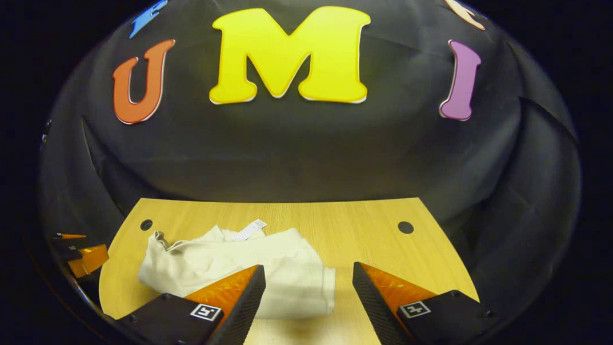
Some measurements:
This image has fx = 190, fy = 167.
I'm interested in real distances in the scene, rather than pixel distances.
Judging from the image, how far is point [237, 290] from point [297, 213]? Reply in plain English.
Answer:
They're about 465 mm apart.
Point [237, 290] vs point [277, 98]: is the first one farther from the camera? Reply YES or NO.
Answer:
NO
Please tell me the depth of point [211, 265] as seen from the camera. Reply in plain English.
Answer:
About 340 mm.
